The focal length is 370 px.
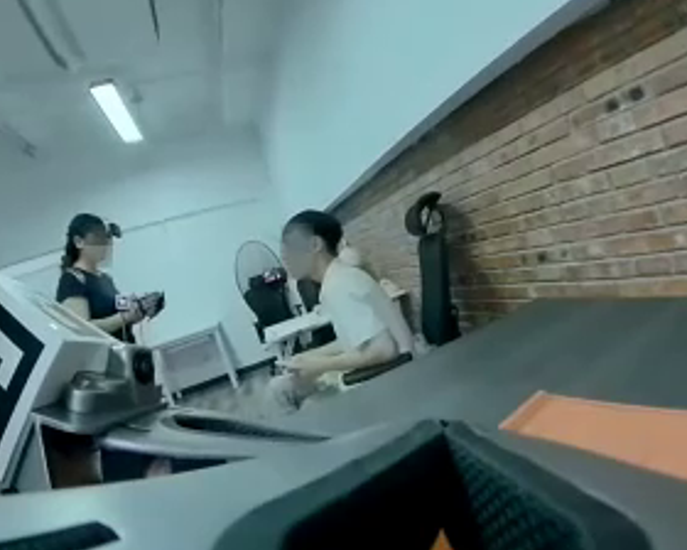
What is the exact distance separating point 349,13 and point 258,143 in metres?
3.298

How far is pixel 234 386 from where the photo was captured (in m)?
4.299

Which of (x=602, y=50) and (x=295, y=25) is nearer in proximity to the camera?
(x=602, y=50)

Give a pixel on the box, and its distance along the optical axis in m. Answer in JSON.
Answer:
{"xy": [666, 445], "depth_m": 0.186}

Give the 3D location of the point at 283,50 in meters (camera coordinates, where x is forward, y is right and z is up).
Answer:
(2.654, -0.535, 1.705)

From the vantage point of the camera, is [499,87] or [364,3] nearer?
[499,87]

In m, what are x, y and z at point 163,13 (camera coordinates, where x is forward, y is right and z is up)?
(2.403, -1.447, 1.869)

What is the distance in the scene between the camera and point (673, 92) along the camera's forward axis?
0.506 m

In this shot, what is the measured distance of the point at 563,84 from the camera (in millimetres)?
762

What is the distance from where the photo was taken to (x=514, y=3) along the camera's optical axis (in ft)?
2.274

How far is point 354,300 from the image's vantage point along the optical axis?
1.368 metres

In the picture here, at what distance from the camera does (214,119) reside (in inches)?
169.63

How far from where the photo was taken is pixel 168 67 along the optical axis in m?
3.067

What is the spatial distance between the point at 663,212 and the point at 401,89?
3.342ft

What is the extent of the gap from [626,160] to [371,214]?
1.633 metres

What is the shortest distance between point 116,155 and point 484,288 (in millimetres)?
4520

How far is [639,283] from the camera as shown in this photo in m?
0.726

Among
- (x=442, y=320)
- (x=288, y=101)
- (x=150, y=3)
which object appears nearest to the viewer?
(x=442, y=320)
